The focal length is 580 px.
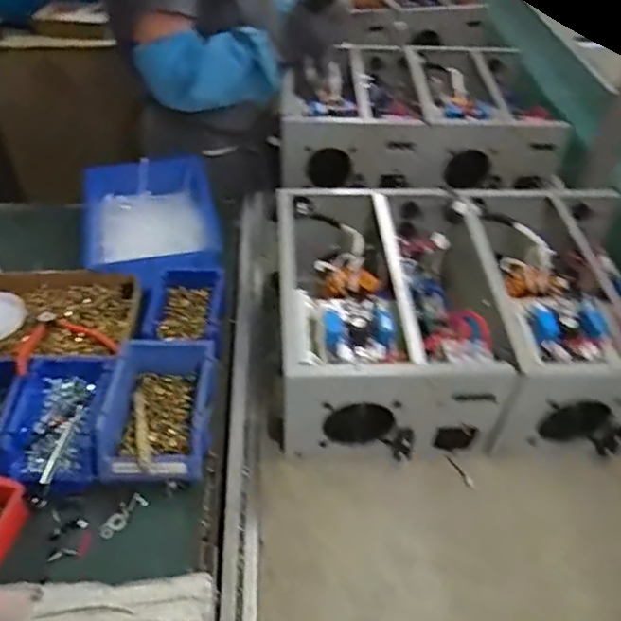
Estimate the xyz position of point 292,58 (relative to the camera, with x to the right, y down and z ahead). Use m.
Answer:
(-0.034, -0.487, 1.123)

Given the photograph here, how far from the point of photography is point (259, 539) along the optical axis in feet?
2.26

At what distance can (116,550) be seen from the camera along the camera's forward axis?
0.66 m

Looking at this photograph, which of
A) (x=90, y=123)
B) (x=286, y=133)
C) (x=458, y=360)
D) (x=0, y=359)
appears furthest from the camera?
(x=90, y=123)

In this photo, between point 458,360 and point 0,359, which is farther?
point 0,359

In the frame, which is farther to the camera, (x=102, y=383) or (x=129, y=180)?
(x=129, y=180)

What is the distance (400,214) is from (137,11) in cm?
52.3

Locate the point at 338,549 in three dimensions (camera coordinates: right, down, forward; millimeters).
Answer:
(32, 276, 672)

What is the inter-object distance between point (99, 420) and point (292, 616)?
1.006 ft

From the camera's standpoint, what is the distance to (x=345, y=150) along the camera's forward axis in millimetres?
1068

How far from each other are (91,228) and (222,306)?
33.6cm

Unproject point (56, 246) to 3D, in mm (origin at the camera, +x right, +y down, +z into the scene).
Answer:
(-498, -125, 1141)

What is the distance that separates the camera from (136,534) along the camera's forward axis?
26.57 inches

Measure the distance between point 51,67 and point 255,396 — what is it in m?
1.33

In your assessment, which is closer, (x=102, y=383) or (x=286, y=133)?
(x=102, y=383)

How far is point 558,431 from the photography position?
0.74 metres

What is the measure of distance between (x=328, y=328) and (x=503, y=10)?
179.0 centimetres

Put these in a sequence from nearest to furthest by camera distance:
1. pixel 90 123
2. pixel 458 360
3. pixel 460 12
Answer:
pixel 458 360, pixel 460 12, pixel 90 123

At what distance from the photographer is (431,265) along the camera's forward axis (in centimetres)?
100.4

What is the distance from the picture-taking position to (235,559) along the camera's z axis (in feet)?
2.22

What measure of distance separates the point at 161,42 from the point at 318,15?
0.26 meters

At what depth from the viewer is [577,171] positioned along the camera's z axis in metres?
1.10

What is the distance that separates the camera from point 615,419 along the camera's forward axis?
72.4 cm
